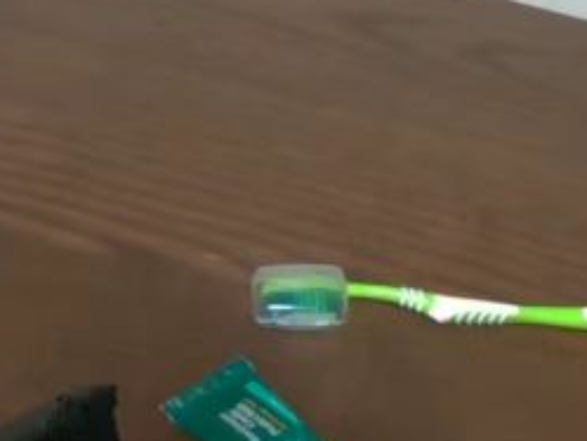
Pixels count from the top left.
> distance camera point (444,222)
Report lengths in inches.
14.8 in.
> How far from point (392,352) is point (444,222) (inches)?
3.4 in.
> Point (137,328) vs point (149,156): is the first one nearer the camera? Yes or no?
Yes.
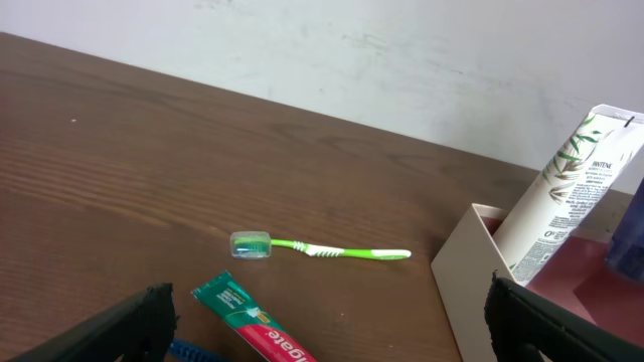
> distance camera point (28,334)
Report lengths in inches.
8.3 in.
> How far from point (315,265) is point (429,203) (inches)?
8.7 in.
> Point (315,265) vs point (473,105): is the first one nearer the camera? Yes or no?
Yes.
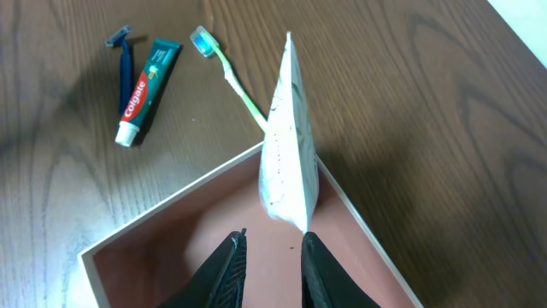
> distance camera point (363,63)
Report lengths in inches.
13.5 in.
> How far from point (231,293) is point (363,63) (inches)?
13.1 in.
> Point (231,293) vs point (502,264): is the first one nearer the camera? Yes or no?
Yes.
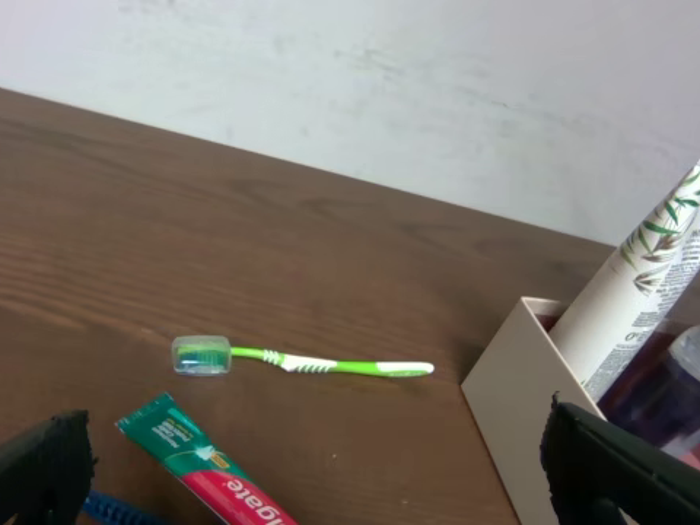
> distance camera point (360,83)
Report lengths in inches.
22.1 in.
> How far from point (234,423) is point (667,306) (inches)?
10.3 in.
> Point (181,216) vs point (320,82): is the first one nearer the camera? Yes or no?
Yes.
